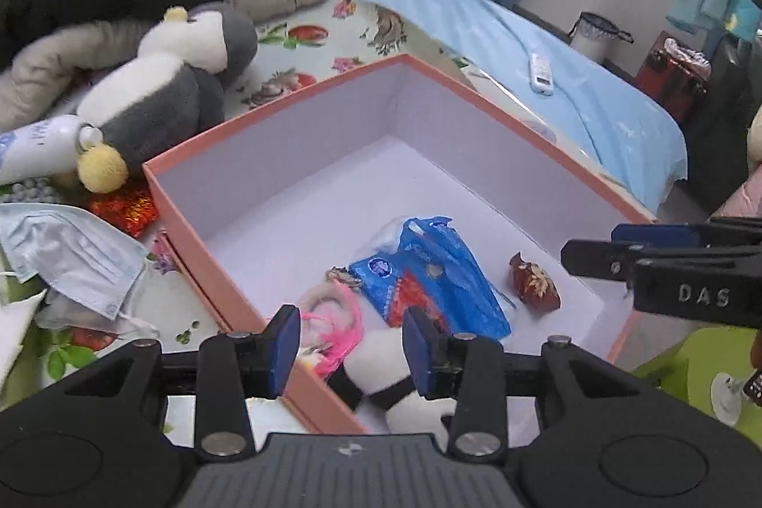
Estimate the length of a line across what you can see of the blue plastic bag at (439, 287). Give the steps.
True size ≈ 9.3 cm
Endpoints: (386, 320), (477, 265)
Size in the image = √((477 - 386)² + (320 - 265)²) = 106 px
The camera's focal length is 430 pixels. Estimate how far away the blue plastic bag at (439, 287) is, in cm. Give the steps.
Depth = focal length × true size / size in the image = 430 × 9.3 / 106 = 37.7 cm
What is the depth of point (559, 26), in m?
2.120
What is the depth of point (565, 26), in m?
2.093
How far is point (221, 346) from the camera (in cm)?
9.3
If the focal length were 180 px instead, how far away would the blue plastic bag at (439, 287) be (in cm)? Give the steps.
Depth = focal length × true size / size in the image = 180 × 9.3 / 106 = 15.8 cm
